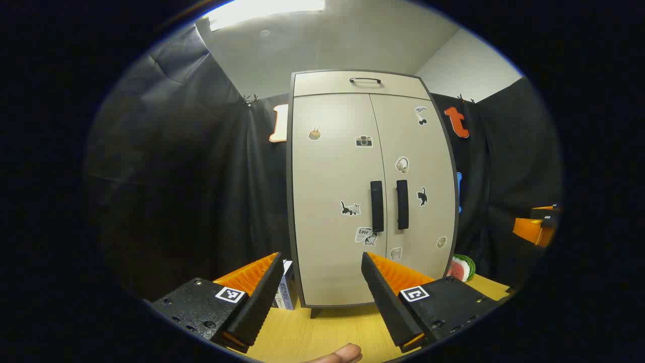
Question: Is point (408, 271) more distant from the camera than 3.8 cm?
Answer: yes

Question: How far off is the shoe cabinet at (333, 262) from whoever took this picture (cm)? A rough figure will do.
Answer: 39 cm

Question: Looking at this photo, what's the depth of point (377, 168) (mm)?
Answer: 395 mm

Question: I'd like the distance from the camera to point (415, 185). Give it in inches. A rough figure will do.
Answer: 15 in

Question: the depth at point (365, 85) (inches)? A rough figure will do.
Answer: 17 in

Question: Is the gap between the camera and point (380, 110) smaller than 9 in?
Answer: no

